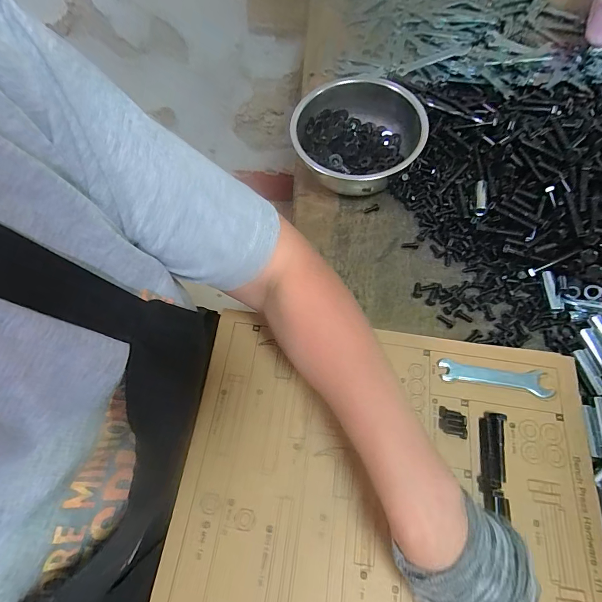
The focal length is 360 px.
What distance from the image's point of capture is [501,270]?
412 mm

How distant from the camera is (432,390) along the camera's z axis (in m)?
0.359

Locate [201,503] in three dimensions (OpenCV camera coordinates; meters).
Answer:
(-0.088, 0.179, 0.316)

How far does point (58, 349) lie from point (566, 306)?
1.518 ft

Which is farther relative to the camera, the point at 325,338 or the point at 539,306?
the point at 539,306

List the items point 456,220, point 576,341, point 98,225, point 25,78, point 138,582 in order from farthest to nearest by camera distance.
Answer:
1. point 456,220
2. point 576,341
3. point 138,582
4. point 98,225
5. point 25,78

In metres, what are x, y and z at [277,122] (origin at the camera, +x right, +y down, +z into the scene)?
(-0.059, -0.444, 0.889)

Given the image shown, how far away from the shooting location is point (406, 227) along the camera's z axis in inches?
17.81

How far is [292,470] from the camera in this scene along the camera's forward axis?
33.0 centimetres

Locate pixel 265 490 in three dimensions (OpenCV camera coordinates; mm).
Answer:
(-32, 170, 322)

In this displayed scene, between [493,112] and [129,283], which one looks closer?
[129,283]

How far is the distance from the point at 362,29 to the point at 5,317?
1.942 ft

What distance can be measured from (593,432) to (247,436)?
33.2cm

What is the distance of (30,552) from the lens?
7.26 inches

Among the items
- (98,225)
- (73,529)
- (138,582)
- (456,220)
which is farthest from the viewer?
(456,220)

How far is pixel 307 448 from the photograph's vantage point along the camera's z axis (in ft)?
1.110

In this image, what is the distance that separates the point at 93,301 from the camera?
0.631ft

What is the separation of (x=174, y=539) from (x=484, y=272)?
413mm

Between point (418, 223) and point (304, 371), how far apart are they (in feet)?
0.910

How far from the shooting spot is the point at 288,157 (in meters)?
0.978

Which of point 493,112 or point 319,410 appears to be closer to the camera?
point 319,410

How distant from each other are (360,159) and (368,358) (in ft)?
1.007

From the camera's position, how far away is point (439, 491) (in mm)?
230
